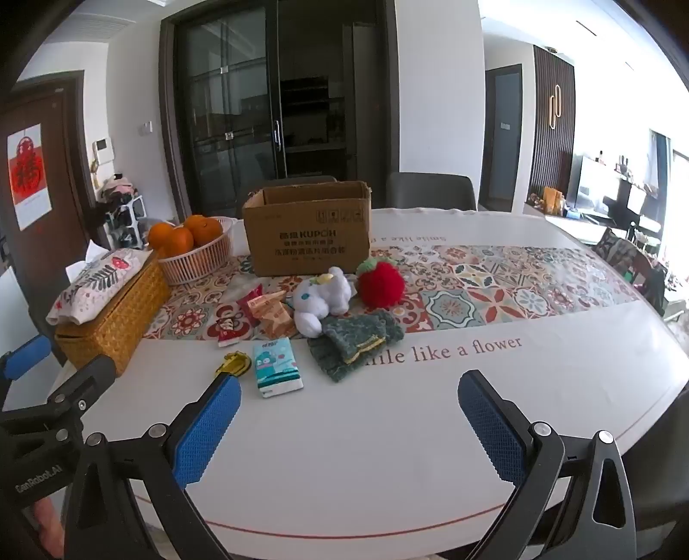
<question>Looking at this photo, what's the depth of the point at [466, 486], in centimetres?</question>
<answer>19.8 cm.</answer>
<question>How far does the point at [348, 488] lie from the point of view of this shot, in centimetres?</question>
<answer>21.1 cm.</answer>
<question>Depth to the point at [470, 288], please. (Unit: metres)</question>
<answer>0.466 m.</answer>
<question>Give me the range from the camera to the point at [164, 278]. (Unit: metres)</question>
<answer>0.472 m or so.</answer>
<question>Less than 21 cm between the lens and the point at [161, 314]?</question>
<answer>nope</answer>
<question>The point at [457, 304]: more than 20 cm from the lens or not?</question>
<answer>yep</answer>
